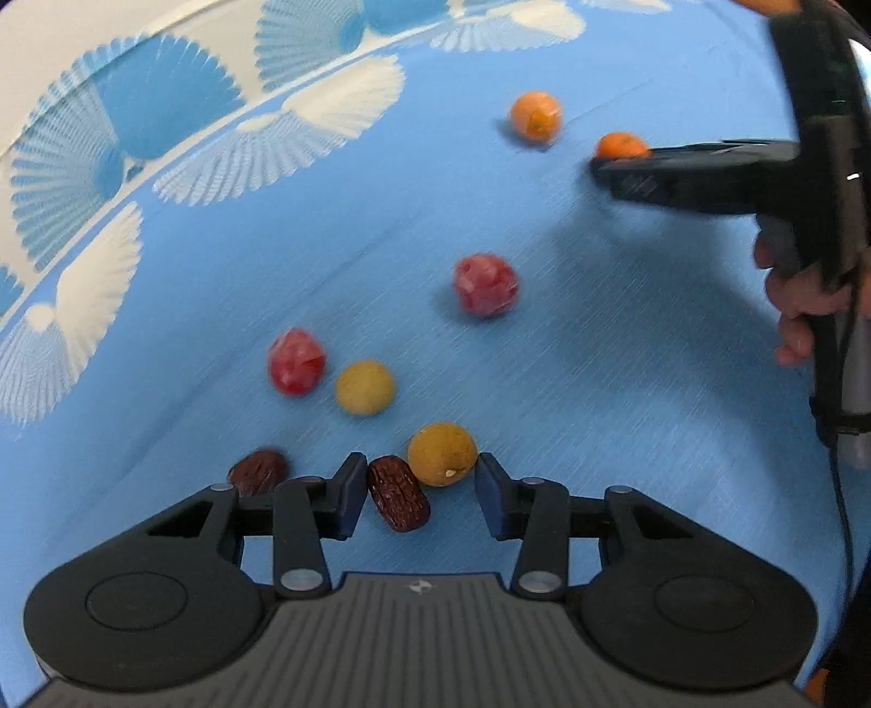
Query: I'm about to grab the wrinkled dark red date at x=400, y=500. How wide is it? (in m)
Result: 0.019
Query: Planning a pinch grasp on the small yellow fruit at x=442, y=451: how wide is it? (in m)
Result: 0.026
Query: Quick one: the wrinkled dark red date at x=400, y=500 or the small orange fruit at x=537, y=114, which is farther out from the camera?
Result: small orange fruit
